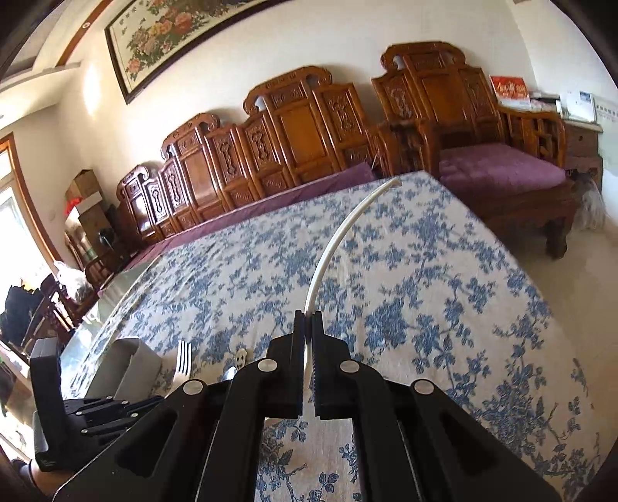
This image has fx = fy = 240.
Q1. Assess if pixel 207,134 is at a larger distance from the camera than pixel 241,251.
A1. Yes.

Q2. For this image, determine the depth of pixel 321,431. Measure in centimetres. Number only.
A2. 17.3

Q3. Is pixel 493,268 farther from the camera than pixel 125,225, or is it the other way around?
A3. pixel 125,225

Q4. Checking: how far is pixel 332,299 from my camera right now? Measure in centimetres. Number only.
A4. 31.1

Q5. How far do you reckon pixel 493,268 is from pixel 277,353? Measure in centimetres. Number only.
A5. 28.9

